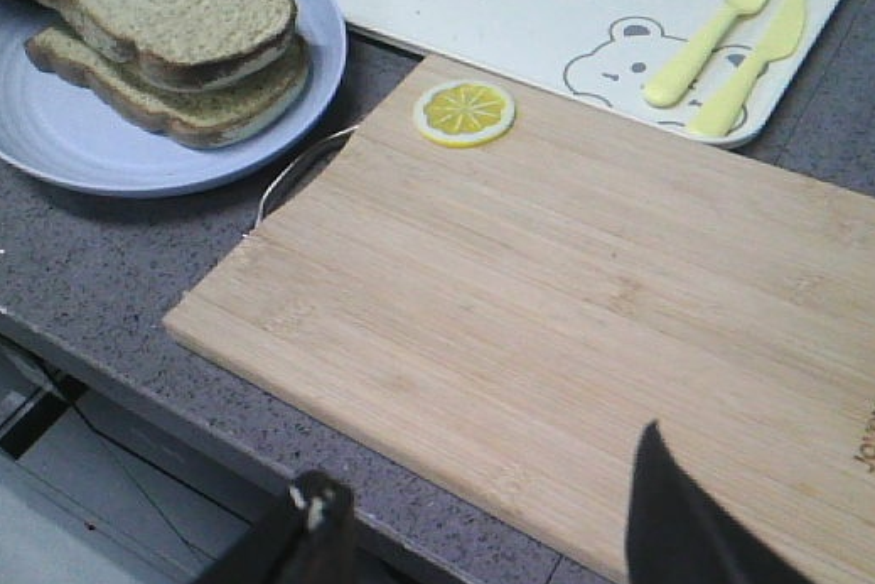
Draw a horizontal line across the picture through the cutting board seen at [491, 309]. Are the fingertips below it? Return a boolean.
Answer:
true
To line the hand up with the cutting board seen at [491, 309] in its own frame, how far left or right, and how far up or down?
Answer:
0.2 inches to the right; 2.8 inches down
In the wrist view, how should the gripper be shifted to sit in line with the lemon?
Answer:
0.3 inches to the left; 0.1 inches up
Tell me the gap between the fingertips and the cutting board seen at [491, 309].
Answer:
10.8 inches
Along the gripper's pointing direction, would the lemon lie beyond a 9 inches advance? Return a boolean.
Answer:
true
